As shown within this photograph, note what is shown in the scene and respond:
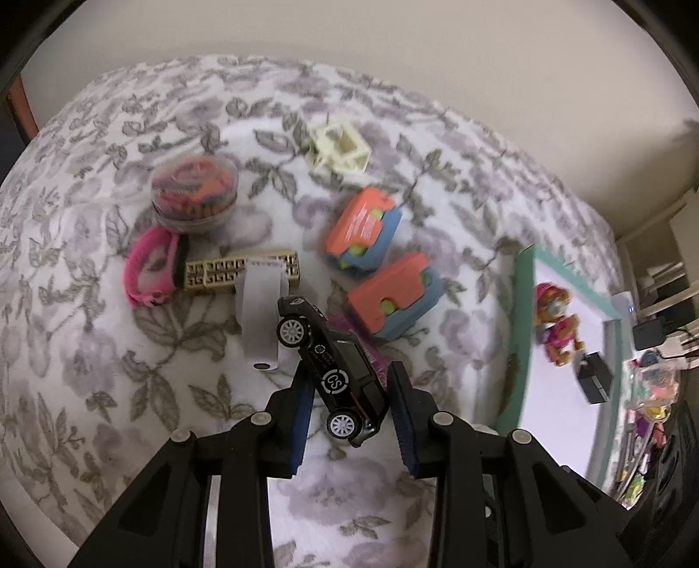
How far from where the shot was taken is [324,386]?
10.2cm

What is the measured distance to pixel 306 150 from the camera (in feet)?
0.740

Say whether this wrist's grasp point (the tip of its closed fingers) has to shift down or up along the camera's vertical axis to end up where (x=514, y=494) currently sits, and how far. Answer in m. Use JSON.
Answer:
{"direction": "down", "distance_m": 0.016}

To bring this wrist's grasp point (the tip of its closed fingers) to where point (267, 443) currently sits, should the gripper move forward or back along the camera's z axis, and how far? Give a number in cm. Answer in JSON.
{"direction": "back", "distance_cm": 6.0}

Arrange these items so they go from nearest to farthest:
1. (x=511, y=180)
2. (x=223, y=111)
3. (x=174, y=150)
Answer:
(x=174, y=150) < (x=223, y=111) < (x=511, y=180)

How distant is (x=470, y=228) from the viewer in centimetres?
23.7

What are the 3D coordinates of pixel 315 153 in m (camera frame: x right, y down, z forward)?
(-0.029, -0.128, 0.207)

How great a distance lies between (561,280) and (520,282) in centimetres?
8.2

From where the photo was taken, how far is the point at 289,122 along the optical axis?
23.5 cm

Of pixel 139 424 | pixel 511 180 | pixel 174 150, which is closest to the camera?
pixel 139 424

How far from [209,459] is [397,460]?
0.462ft

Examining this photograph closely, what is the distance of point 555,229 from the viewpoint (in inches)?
11.13

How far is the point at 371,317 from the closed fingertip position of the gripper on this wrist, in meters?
0.047

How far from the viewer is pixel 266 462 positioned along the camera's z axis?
2.52 inches

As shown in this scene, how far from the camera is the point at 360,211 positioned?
0.623ft

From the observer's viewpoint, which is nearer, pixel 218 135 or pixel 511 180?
pixel 218 135

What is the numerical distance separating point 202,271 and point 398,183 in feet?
0.612

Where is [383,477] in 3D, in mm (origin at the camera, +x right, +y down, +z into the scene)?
(24, 122, 156)

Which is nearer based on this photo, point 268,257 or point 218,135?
point 268,257

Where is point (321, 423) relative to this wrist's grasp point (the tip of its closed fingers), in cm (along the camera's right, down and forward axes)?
(-1.7, 4.5, 3.0)

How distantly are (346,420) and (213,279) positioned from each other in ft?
0.399

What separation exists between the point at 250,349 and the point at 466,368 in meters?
0.159

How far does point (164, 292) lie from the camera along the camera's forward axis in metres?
0.151

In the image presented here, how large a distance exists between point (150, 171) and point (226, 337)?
18.8cm

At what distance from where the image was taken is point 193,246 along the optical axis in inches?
6.96

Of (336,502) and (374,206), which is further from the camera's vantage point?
(374,206)

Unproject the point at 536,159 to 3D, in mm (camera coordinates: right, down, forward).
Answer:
(338, -254, 345)
